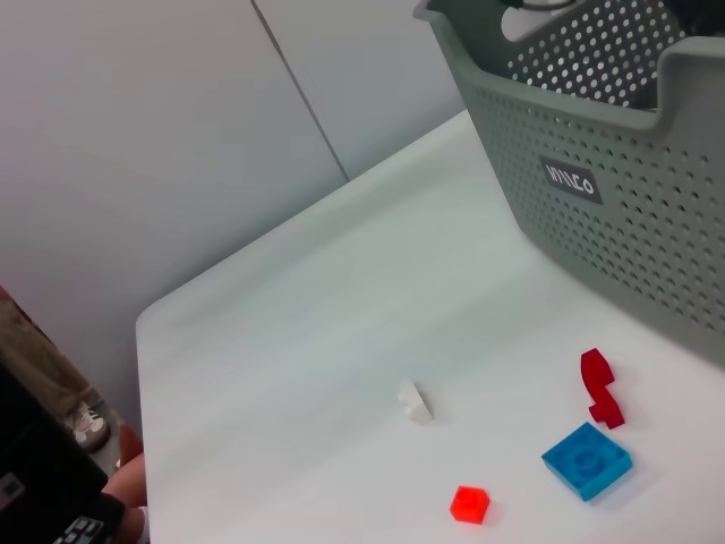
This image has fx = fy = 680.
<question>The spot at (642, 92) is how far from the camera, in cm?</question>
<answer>about 56.5 cm</answer>
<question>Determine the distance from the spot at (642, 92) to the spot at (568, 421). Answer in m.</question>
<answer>about 0.311 m</answer>
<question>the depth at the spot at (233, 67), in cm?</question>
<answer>about 74.9 cm</answer>
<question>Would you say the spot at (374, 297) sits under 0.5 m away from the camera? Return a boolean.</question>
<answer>false</answer>
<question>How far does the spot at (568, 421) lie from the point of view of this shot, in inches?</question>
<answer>about 15.4 in</answer>
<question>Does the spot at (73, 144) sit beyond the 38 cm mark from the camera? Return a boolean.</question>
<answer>true</answer>
